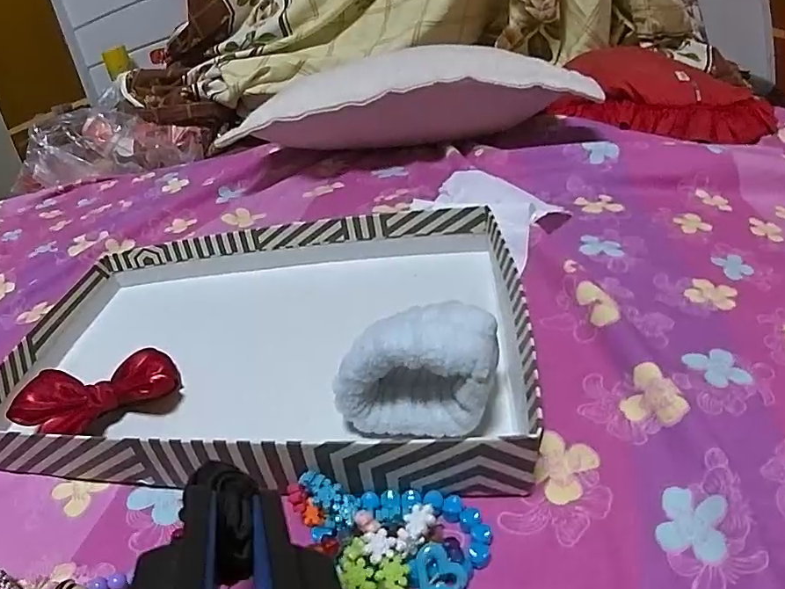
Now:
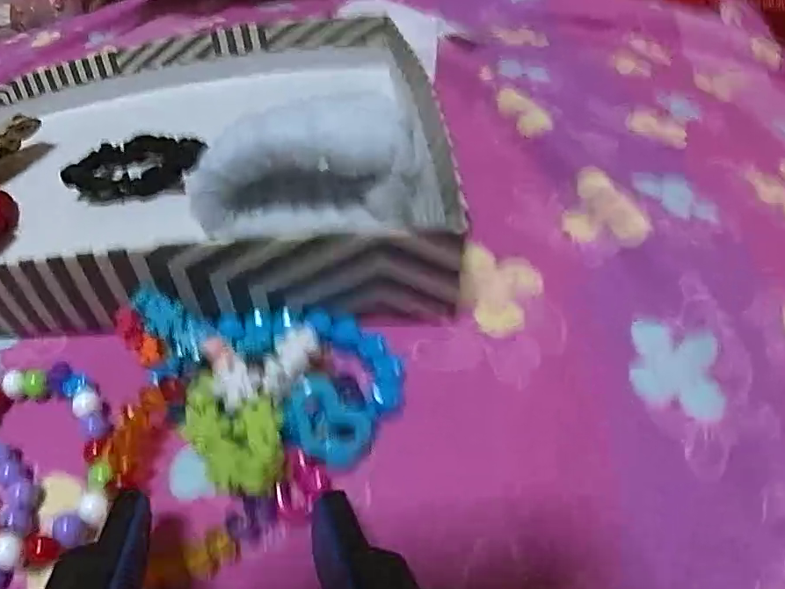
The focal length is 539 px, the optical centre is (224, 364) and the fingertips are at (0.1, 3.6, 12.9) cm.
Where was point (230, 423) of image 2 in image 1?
[373, 571]
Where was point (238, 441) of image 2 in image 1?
[378, 583]
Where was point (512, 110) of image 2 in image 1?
[588, 300]
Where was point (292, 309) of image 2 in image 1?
[415, 489]
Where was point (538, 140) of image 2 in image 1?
[607, 331]
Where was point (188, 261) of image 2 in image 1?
[345, 454]
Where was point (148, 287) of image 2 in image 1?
[313, 469]
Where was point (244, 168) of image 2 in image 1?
[371, 372]
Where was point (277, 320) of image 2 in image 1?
[405, 497]
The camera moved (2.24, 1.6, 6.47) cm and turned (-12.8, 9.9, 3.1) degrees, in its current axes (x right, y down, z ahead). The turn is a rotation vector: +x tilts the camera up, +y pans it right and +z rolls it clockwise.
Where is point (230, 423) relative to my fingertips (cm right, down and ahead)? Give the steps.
Same point in image 1: (373, 571)
Lens distortion: too large to triangulate
Estimated depth: about 13.4 cm
Right of the camera = (x - centre x) * depth / focal length = (230 - 224) * 13.4 / 539 = 0.1 cm
Down from the camera = (y - centre y) * depth / focal length = (423 - 364) * 13.4 / 539 = 1.5 cm
From the fingertips = (right, down, depth) - fingertips = (0.1, 1.5, 13.4) - (0.1, 3.6, 12.9) = (0.0, -2.1, 0.5) cm
Between the fingers? no
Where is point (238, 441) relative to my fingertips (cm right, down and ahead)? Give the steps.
Same point in image 1: (378, 583)
Lens distortion: too large to triangulate
Estimated depth: about 13.3 cm
Right of the camera = (x - centre x) * depth / focal length = (238 - 224) * 13.3 / 539 = 0.3 cm
Down from the camera = (y - centre y) * depth / focal length = (441 - 364) * 13.3 / 539 = 1.9 cm
From the fingertips = (right, down, depth) - fingertips = (0.3, 1.9, 13.3) - (0.1, 3.6, 12.9) = (0.2, -1.7, 0.4) cm
Between the fingers? maybe
